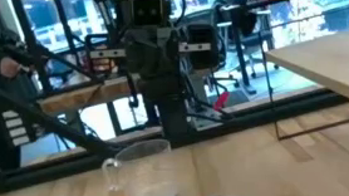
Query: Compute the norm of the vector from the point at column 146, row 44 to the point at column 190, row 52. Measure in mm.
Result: Straight line: 73 mm.
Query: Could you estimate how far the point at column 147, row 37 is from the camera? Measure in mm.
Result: Roughly 590 mm.
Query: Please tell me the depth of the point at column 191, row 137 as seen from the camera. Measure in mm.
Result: It's 758 mm away.
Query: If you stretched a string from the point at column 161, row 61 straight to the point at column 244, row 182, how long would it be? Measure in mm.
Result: roughly 200 mm
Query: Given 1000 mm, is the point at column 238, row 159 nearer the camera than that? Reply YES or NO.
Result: YES
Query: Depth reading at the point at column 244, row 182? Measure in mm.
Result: Its depth is about 542 mm.
